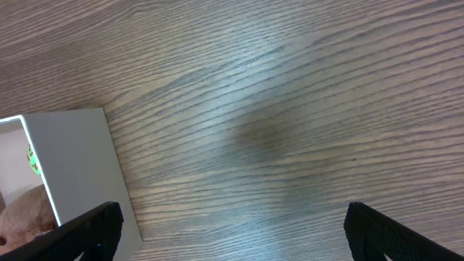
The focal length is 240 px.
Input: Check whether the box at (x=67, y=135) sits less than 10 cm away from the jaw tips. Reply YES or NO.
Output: NO
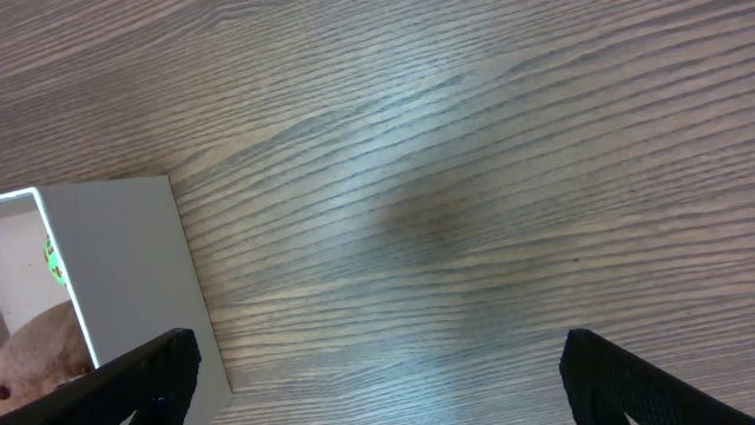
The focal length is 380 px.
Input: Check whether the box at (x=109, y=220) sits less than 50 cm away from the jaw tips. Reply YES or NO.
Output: YES
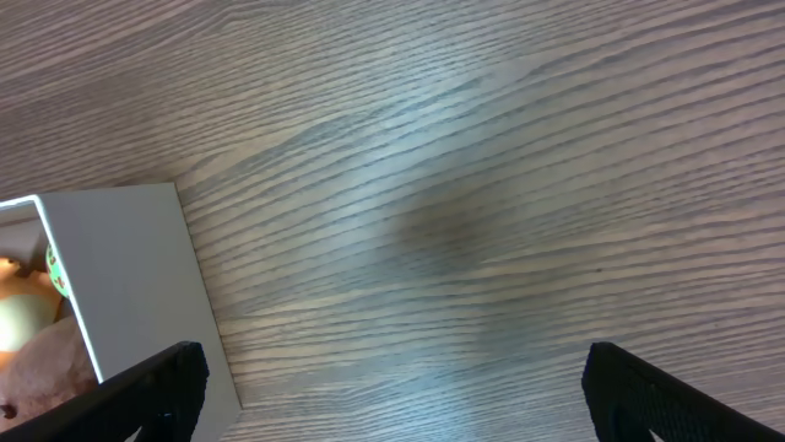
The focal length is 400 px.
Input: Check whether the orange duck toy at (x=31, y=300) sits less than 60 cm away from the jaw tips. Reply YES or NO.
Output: YES
